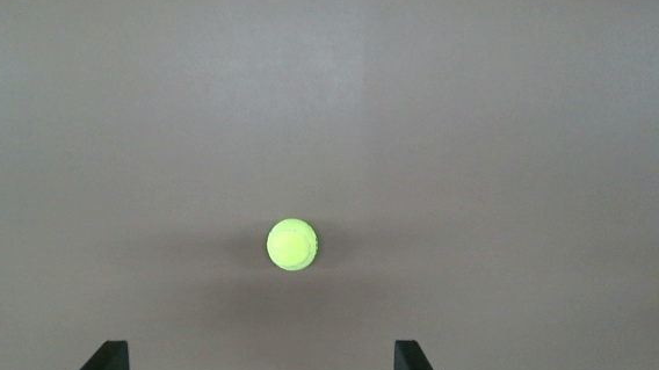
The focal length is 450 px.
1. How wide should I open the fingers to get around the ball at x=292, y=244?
~0.066 metres
